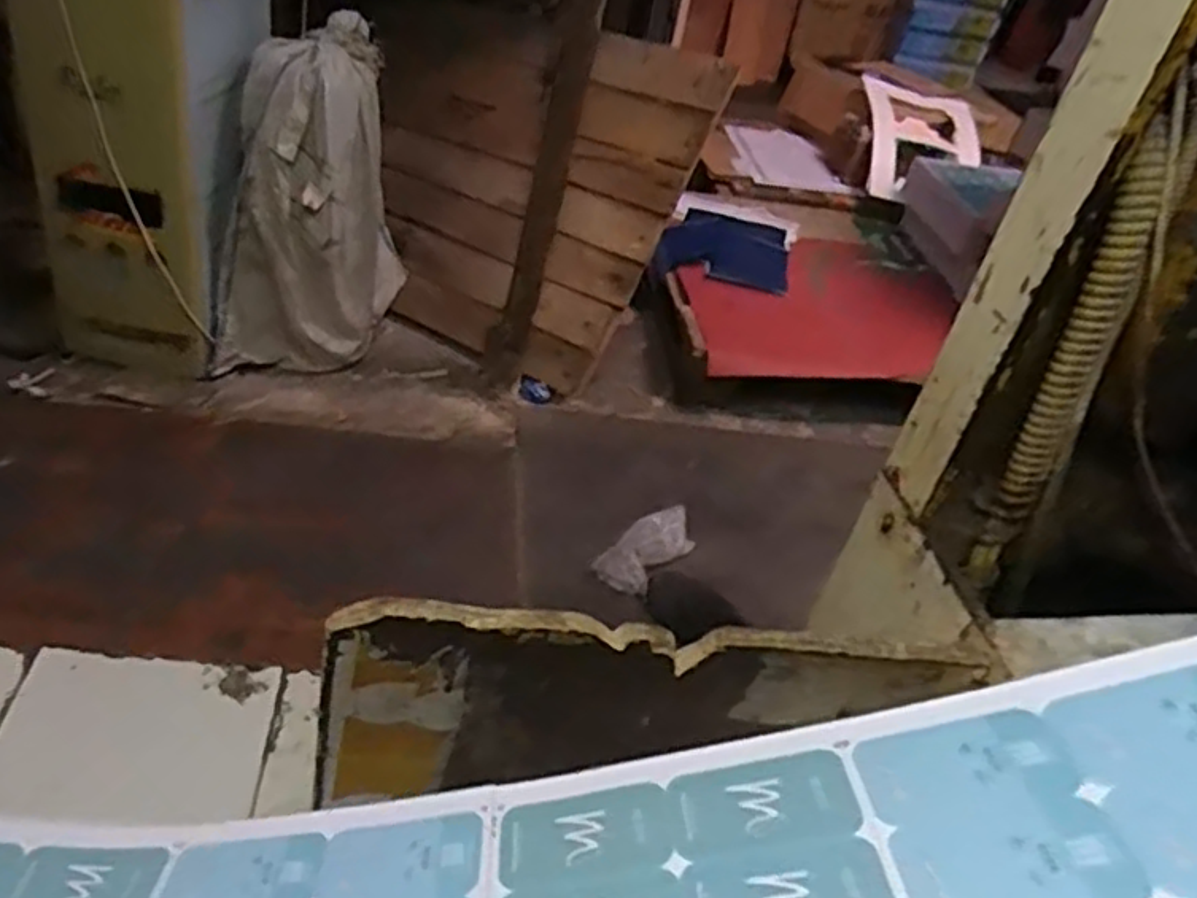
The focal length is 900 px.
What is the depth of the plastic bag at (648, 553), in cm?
136.3
